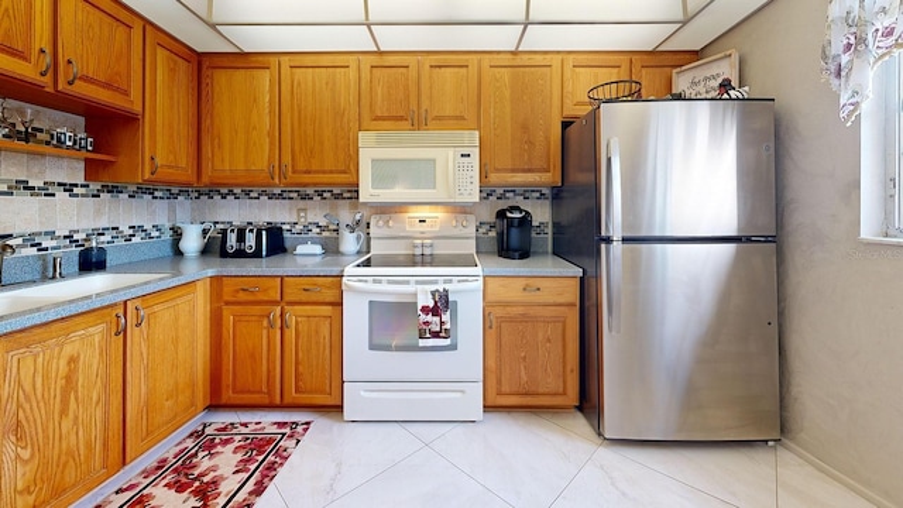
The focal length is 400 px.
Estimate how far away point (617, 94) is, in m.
2.482
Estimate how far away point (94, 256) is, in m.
2.049
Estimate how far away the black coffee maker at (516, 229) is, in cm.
252.3
